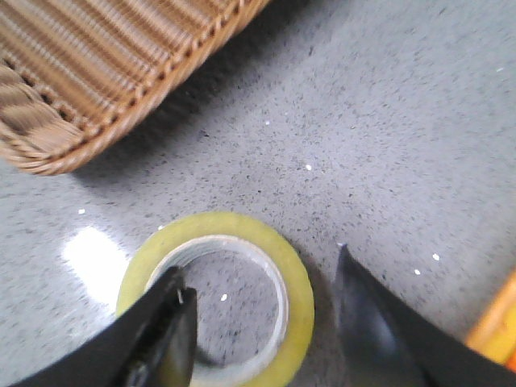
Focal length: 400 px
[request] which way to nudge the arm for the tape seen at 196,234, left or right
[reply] left
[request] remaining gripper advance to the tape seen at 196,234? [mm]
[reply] 108
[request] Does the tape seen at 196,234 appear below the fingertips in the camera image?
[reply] no
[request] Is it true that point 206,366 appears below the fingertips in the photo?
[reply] yes
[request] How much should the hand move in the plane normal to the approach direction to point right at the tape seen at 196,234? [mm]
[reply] 38 to the left, then 38 down
